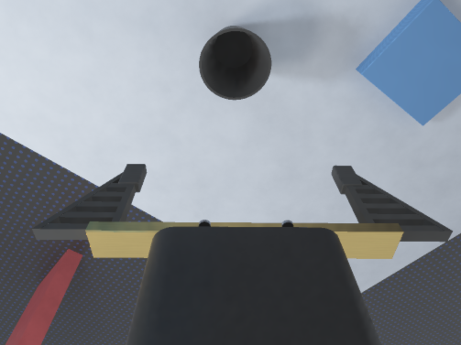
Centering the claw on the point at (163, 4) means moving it 8.5 cm left and 5.3 cm up.
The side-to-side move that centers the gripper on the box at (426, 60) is 25.5 cm right.
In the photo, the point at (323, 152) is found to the right of the gripper.
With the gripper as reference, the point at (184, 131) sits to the left.
